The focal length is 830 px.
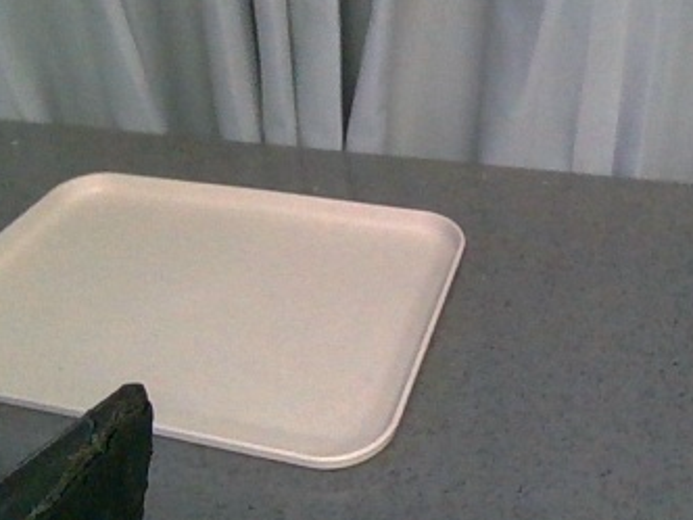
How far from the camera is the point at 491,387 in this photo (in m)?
0.447

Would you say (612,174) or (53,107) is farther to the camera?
(53,107)

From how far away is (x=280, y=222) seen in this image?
0.602m

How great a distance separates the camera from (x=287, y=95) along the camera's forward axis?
678 mm

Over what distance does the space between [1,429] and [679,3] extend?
0.495 metres

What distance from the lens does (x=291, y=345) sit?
0.488 meters

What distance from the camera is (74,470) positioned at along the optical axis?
8.5cm

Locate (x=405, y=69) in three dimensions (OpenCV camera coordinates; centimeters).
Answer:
(4.7, -14.8, 63.9)

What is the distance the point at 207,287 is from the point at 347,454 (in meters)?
0.181

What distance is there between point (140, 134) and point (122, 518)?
0.690 metres

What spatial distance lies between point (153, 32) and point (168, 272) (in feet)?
0.813

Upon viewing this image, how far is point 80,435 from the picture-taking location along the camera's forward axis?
91 millimetres

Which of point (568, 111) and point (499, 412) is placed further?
point (568, 111)

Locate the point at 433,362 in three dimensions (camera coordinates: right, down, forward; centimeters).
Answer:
(4.9, 5.7, 46.8)

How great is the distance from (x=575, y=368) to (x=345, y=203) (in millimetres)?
218

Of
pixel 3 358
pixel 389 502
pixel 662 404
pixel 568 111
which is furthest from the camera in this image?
pixel 568 111

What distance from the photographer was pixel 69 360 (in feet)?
1.621

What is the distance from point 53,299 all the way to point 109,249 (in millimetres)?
59

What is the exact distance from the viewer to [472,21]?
600 millimetres

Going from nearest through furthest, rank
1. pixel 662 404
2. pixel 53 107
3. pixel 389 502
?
pixel 389 502
pixel 662 404
pixel 53 107

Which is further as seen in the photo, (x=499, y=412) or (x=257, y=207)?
(x=257, y=207)

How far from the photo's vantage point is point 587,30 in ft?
1.807

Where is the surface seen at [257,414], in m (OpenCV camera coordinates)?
(-0.045, 0.080, 0.444)
